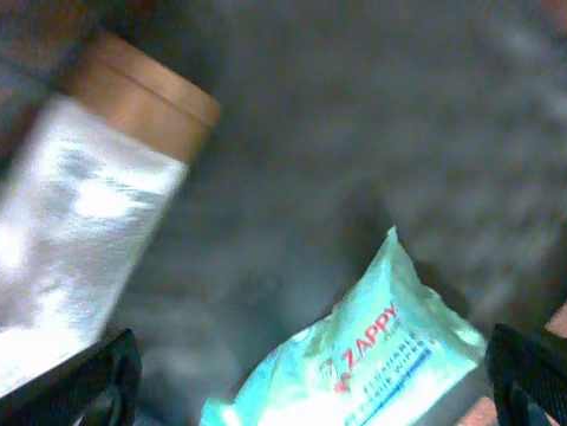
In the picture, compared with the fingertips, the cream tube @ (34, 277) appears higher.
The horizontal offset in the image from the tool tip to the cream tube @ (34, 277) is 96 mm left.
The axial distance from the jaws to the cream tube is 37 mm.
